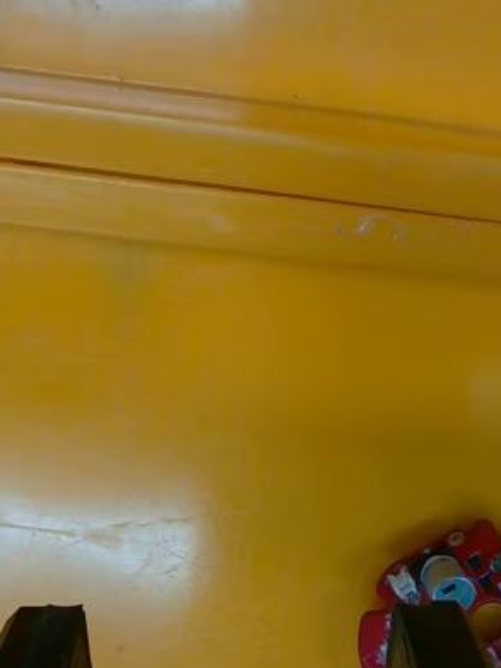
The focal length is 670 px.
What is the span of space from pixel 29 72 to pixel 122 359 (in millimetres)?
103

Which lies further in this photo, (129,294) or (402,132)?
(129,294)

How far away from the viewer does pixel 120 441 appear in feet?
0.85

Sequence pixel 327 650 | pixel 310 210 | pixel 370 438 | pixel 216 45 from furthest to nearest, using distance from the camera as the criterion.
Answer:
pixel 327 650 > pixel 370 438 > pixel 216 45 > pixel 310 210

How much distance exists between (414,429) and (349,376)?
3.3cm

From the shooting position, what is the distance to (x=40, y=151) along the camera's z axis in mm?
160

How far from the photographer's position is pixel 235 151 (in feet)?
0.52

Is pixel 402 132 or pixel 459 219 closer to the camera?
pixel 459 219

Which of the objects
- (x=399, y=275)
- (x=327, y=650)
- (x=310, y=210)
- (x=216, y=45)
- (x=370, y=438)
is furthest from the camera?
(x=327, y=650)

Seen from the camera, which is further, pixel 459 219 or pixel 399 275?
pixel 399 275

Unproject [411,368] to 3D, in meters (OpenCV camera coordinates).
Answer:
(0.058, 0.012, 0.244)

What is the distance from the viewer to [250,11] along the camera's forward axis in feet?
0.68

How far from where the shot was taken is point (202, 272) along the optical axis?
0.23 m

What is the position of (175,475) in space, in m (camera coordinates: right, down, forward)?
(-0.029, 0.055, 0.263)

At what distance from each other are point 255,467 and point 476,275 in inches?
4.92

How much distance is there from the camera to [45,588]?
0.930 feet

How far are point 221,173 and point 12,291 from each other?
0.372ft

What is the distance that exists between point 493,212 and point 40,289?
155 mm

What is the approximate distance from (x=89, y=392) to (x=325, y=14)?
0.508ft

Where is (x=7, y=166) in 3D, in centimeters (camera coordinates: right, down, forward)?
(-5.9, -4.1, 16.2)

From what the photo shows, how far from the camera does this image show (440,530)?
26.7cm

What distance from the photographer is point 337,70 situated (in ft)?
0.69

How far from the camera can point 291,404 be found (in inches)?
9.87
